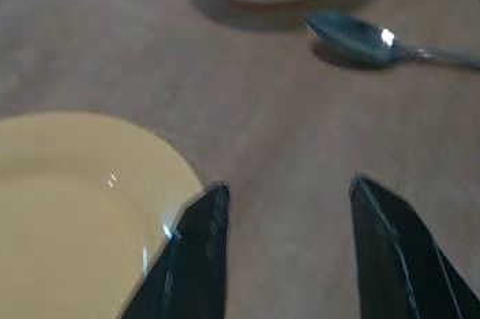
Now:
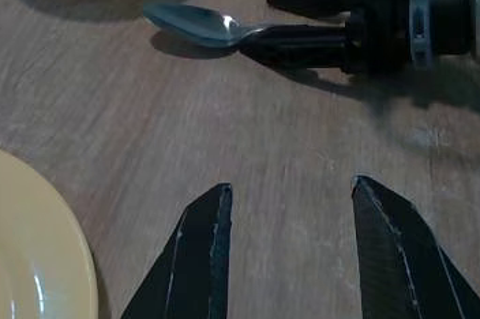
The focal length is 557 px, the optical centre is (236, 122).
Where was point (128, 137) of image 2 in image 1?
[272, 138]
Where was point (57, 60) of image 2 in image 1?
[220, 64]
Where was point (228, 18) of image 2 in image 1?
[386, 34]
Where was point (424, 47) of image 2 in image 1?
moved
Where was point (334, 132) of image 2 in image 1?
out of view
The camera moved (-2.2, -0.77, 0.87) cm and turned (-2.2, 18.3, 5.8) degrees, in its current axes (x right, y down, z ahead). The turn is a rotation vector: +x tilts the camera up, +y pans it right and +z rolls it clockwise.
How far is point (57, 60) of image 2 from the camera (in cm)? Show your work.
Match in image 1: (220, 64)
Lens distortion: small
Without the rotation = (220, 64) rotated by (2.2, -18.3, -5.8) degrees = (26, 49)
Parallax in x = 26 - 57 = -31 px
Pixels from centre = 26 - 236 = -210 px
Depth = (focal length * move right - pixels from centre * move ahead) / parallax = (557 * (-2.2) - (-210) * 0.87) / (-31) = (-1225.4 - (-182.7)) / (-31) = -1042.7 / (-31) = 33.6 cm
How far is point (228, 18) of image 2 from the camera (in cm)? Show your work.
Match in image 1: (386, 34)
Lens distortion: small
Without the rotation = (386, 34) rotated by (2.2, -18.3, -5.8) degrees = (195, 9)
Parallax in x = 195 - 228 = -33 px
Pixels from centre = 195 - 236 = -41 px
Depth = (focal length * move right - pixels from centre * move ahead) / parallax = (557 * (-2.2) - (-41) * 0.87) / (-33) = (-1225.4 - (-35.67)) / (-33) = -1189.73 / (-33) = 36.1 cm
